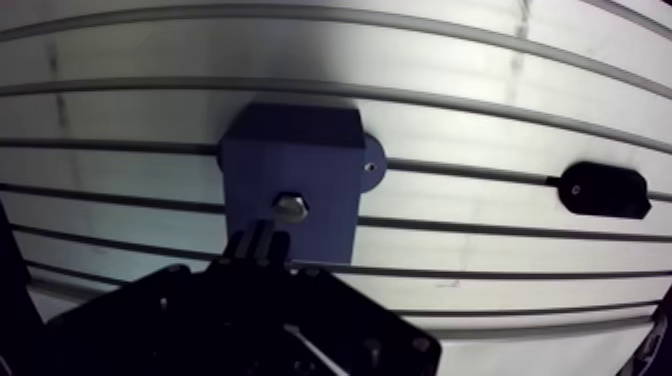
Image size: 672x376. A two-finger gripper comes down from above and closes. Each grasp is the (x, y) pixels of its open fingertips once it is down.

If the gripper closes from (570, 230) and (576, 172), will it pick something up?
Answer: No

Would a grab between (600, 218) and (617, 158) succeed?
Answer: Yes

